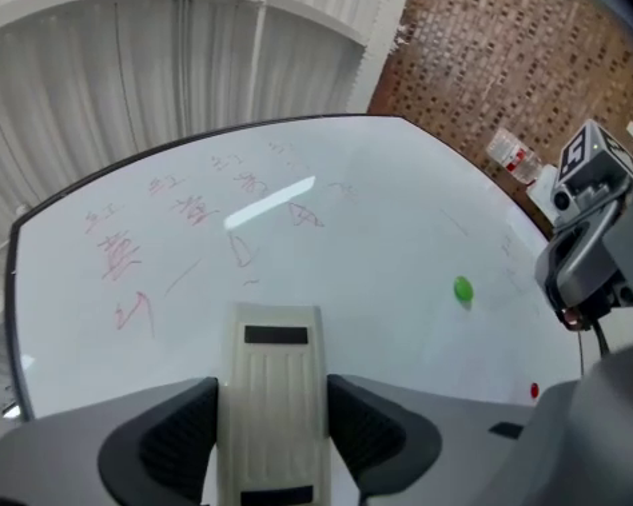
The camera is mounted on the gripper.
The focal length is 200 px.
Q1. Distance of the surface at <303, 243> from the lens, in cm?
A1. 19.1 cm

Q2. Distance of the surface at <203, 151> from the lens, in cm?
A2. 26.6 cm

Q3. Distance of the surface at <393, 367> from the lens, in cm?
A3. 13.8 cm

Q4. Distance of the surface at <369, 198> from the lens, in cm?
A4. 27.5 cm

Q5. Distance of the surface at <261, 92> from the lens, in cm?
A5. 147.0 cm

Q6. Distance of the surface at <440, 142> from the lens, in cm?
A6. 72.7 cm

